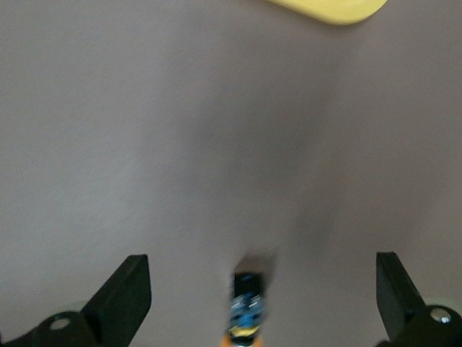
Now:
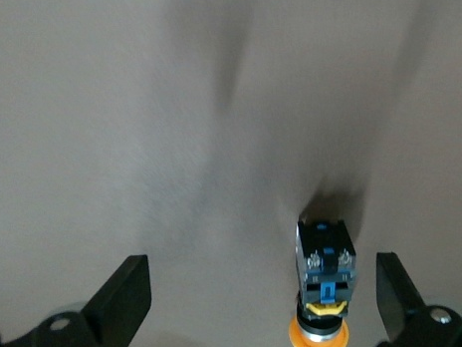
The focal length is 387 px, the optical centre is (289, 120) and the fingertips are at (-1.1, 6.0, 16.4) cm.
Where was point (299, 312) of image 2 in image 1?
[227, 332]
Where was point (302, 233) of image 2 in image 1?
[235, 279]
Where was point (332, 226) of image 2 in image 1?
[254, 277]
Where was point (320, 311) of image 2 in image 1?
[240, 333]
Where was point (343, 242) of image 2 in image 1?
[259, 289]
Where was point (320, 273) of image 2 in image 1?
[243, 308]
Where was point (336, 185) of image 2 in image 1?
[257, 252]
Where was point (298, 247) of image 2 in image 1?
[232, 288]
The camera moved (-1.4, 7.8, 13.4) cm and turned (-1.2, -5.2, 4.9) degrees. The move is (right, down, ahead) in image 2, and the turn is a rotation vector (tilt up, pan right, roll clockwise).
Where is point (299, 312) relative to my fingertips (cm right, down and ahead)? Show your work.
In image 1: (227, 332)
Lens distortion: small
Without the rotation = (227, 332) rotated by (1.2, 5.2, -4.9) degrees = (281, 323)
Disparity in x = 281 - 299 = -18 px
Pixels from centre = 281 - 289 = -8 px
Depth = (focal length × move right - pixels from centre × move ahead) / disparity = (387 × (-1.4) - (-8) × 13.4) / (-18) = (-541.8 - (-107.2)) / (-18) = -434.6 / (-18) = 24.1 cm
Right of the camera = (x - centre x) × depth / focal length = (299 - 289) × 24.1 / 387 = 0.6 cm
Down from the camera = (y - centre y) × depth / focal length = (312 - 120) × 24.1 / 387 = 12.0 cm
Offset = (right, down, depth) - fingertips = (0.6, 12.0, 24.1) - (-1.1, 6.0, 16.4) = (1.7, 6.0, 7.7) cm
Between the fingers? no
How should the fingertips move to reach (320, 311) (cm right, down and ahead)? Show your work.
In image 1: (240, 333)
Lens distortion: small
Without the rotation = (240, 333) rotated by (1.2, 5.2, -4.9) degrees = (293, 323)
Disparity in x = 293 - 320 = -27 px
Pixels from centre = 293 - 289 = 4 px
Depth = (focal length × move right - pixels from centre × move ahead) / disparity = (387 × (-1.4) - 4 × 13.4) / (-27) = (-541.8 - 53.6) / (-27) = -595.4 / (-27) = 22.1 cm
Right of the camera = (x - centre x) × depth / focal length = (320 - 289) × 22.1 / 387 = 1.8 cm
Down from the camera = (y - centre y) × depth / focal length = (311 - 120) × 22.1 / 387 = 10.9 cm
Offset = (right, down, depth) - fingertips = (1.8, 10.9, 22.1) - (-1.1, 6.0, 16.4) = (2.9, 4.9, 5.7) cm
Between the fingers? no
